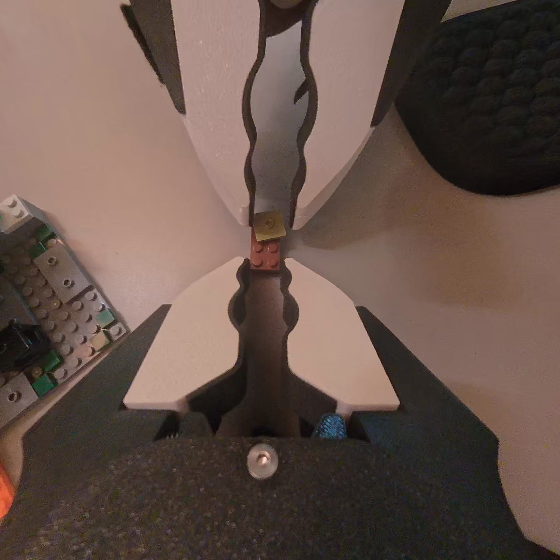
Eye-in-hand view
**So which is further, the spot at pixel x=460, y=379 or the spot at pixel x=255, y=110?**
the spot at pixel x=255, y=110

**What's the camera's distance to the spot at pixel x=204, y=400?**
6.4 cm

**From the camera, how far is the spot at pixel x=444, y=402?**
6.6 cm

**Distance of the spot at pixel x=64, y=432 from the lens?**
5.4 cm

